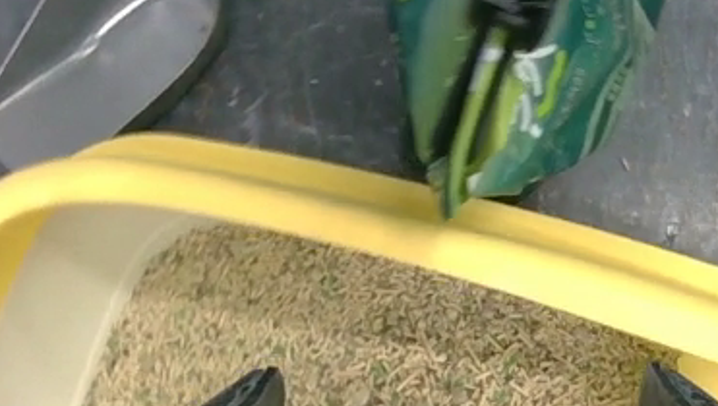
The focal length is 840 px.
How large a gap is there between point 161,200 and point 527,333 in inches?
7.18

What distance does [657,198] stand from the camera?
39.7cm

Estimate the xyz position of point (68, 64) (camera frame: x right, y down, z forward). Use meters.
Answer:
(-0.144, -0.068, 0.451)

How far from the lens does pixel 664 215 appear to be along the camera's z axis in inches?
15.54

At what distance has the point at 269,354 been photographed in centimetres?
40.7

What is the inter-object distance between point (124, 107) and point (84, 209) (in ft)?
0.360

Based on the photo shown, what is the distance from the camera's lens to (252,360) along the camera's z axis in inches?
16.09

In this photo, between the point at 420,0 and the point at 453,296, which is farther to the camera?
the point at 453,296

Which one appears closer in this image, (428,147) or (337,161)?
(428,147)

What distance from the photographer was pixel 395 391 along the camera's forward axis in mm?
380

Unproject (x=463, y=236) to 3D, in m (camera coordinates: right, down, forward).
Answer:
(0.035, 0.011, 0.277)

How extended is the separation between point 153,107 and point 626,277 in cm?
24.5

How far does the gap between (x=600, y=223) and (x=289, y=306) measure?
15.7 cm

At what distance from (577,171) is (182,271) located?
0.200 meters

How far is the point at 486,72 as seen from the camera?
0.229 m

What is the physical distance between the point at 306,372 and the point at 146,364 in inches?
3.13

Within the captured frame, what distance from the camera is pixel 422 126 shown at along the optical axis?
258 millimetres

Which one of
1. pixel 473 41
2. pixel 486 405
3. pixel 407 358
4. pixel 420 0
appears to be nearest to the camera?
pixel 473 41

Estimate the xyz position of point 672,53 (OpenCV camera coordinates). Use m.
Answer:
(0.156, -0.075, 0.407)

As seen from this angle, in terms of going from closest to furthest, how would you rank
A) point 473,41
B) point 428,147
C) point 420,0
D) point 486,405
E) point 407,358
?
point 473,41 < point 428,147 < point 420,0 < point 486,405 < point 407,358

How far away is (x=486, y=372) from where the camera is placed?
1.229ft

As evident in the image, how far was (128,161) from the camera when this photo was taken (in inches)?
11.57
